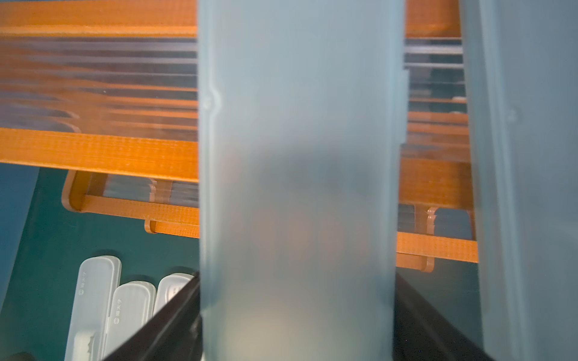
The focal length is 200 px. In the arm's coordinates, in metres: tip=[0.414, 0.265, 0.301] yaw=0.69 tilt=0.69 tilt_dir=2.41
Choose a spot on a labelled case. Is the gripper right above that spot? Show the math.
Labelled case: at (520, 44)
Going straight down, the gripper lands at: (310, 242)
Gap right in the picture ≈ 0.090 m
Gap up in the picture ≈ 0.095 m
Picture right, in the arm's axes = (cos(yaw), sin(yaw)) = (cos(0.69), sin(0.69)) = (0.771, 0.637)
Picture up, in the arm's axes = (-sin(yaw), cos(yaw)) = (-0.637, 0.771)
Move = gap right × picture right + gap up × picture up = 0.090 × (0.771, 0.637) + 0.095 × (-0.637, 0.771) = (0.009, 0.131) m
Goal = tip + move = (0.414, 0.265) + (0.009, 0.131) = (0.423, 0.396) m
Length of the move = √(0.009² + 0.131²) = 0.131 m
Lined up (within 0.02 m)? 0.131 ≥ 0.02, so no
